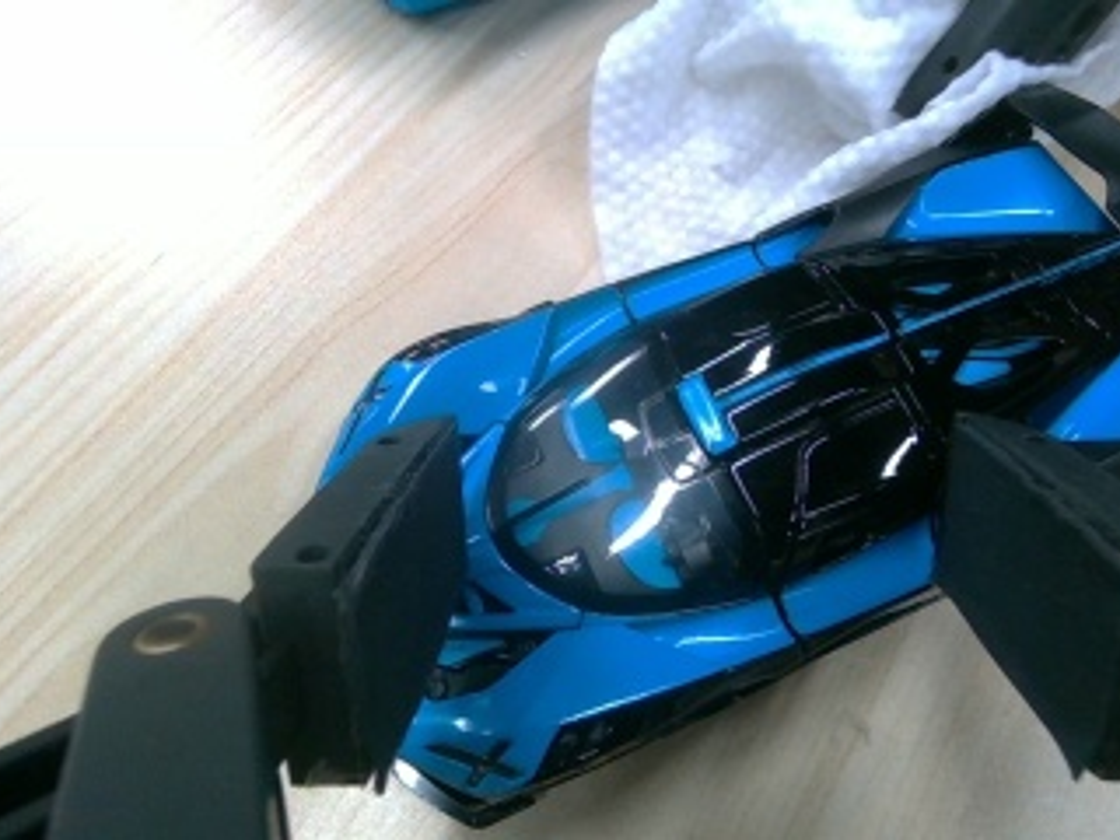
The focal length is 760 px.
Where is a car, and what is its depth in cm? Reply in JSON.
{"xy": [705, 411], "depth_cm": 10.3}
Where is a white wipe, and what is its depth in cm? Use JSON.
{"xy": [750, 127], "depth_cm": 14.4}
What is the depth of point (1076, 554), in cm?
6.7
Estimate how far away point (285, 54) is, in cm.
17.9
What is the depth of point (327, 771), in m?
0.063
